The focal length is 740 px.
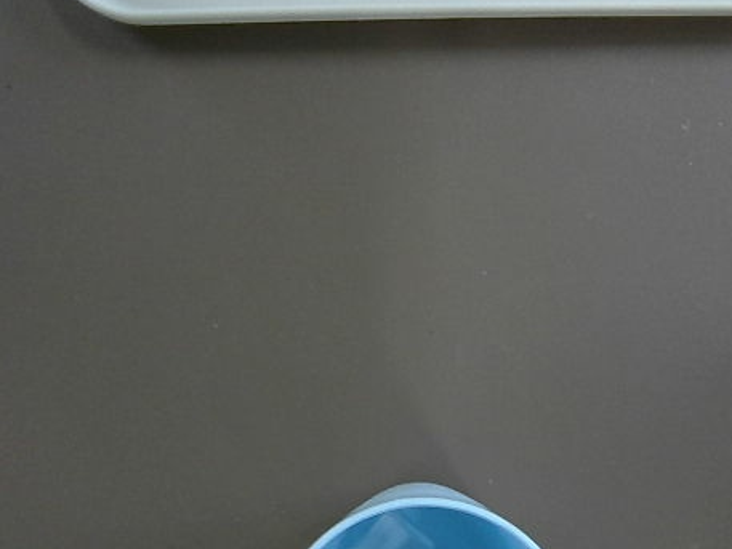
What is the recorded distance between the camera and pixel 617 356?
0.262 m

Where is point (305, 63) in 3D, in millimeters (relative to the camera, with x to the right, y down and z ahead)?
(-22, -78, 279)

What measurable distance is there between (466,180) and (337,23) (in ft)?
0.250

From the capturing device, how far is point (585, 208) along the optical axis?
26.8cm

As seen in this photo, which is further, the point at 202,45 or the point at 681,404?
the point at 202,45

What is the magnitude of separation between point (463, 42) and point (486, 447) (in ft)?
0.491

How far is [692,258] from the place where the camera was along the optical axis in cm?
26.5

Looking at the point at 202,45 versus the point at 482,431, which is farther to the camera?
the point at 202,45

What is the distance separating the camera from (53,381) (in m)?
0.269

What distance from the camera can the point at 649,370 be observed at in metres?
0.261

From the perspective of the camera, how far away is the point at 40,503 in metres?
0.265

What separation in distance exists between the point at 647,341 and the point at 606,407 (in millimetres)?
28

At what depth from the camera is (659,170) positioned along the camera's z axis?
269mm

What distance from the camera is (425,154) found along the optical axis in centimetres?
27.3

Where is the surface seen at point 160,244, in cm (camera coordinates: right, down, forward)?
(-7.3, -1.1, 27.3)

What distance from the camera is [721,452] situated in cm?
25.6

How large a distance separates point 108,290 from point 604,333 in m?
0.179

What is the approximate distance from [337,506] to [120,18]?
0.623ft

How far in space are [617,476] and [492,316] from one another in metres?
0.072

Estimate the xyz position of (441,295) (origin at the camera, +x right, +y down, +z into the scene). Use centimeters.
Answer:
(2.7, 0.8, 26.7)

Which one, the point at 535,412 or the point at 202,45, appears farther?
the point at 202,45
